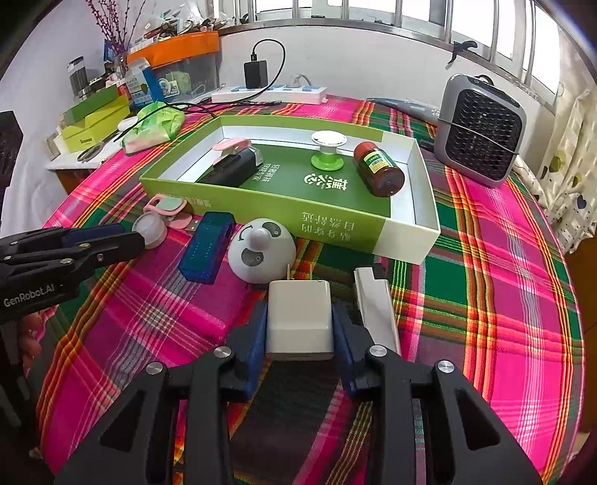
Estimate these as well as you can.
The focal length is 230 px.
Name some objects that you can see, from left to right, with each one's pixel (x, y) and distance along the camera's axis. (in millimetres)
green plastic bag: [163, 125], 275 mm
blue translucent case: [201, 261], 136 mm
black power adapter: [255, 71], 372 mm
white panda ball: [261, 252], 134 mm
white power strip: [311, 95], 370 mm
green and white box: [337, 208], 132 mm
brown glass bottle: [382, 177], 173 mm

